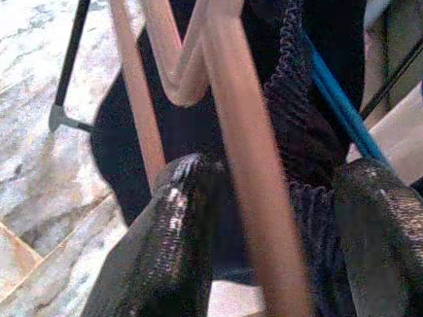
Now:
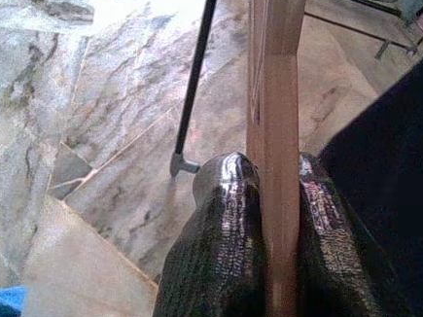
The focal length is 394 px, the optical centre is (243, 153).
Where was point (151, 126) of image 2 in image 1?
[30, 75]
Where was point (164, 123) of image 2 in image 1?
[47, 73]
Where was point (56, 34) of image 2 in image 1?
out of view
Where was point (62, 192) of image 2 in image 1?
out of view
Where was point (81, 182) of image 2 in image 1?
out of view
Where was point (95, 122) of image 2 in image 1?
out of view
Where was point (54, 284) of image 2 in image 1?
out of view
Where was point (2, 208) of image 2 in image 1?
out of view
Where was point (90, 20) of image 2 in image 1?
out of view
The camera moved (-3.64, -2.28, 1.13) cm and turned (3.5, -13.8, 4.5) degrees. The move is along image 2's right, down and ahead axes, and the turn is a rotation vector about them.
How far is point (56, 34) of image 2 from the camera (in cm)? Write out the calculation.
Same point in image 1: out of view, so can't triangulate
Depth by eye ≈ 100.3 cm
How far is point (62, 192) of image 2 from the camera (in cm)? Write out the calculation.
Same point in image 1: out of view, so can't triangulate
Depth by eye ≈ 80.6 cm
